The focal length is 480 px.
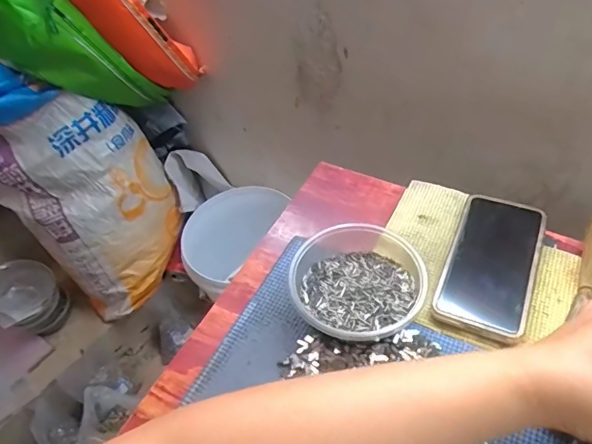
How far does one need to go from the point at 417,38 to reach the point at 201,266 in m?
0.702

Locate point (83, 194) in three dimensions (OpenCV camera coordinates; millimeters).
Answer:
(-406, -52, 917)

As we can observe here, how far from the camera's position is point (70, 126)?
887 mm

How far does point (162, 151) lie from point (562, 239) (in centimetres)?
99.4

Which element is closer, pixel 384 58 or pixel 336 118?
pixel 384 58

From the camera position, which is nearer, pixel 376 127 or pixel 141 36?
pixel 376 127

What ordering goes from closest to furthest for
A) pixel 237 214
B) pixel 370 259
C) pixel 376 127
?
pixel 370 259 → pixel 376 127 → pixel 237 214

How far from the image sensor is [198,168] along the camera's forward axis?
115.7 centimetres

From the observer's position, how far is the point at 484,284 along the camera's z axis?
1.402 ft

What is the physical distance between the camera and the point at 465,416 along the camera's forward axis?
26.7 centimetres

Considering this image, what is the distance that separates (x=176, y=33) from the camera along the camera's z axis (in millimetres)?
1026

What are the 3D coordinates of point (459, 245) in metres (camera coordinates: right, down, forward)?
(0.157, 0.022, 0.461)

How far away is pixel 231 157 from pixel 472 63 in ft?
2.248

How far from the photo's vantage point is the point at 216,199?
1.123 meters

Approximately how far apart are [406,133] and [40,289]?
2.755 ft

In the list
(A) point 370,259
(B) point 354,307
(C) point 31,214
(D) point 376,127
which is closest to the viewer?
(B) point 354,307

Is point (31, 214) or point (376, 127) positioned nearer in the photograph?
point (376, 127)

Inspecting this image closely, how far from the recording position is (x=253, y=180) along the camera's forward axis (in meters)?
1.148

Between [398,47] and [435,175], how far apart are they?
0.211 metres

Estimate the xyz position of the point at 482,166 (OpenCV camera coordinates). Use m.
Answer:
(0.267, -0.079, 0.685)

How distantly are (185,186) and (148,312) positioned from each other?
12.27 inches

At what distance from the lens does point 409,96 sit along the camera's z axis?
682 mm

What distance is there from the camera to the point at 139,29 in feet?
2.667
